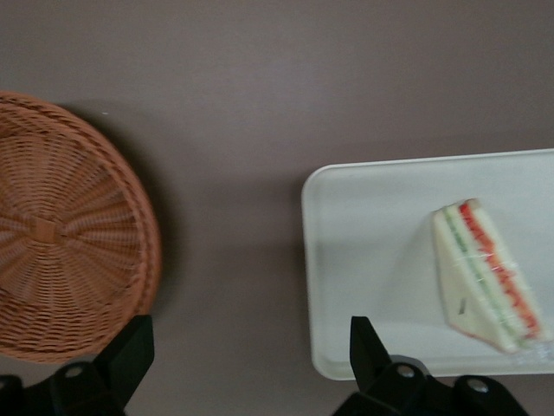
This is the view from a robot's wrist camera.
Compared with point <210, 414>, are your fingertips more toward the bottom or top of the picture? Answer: The fingertips are nearer the top of the picture than point <210, 414>.
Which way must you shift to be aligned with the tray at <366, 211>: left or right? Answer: Should be right.
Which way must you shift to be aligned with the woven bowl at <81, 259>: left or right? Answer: Should be left.
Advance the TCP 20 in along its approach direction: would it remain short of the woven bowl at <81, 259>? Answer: No.
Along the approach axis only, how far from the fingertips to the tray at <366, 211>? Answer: I'd say 213 mm.
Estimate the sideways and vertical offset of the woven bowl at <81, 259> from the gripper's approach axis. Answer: Move 215 mm to the left and 39 mm down.
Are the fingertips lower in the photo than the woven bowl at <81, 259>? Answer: Yes.
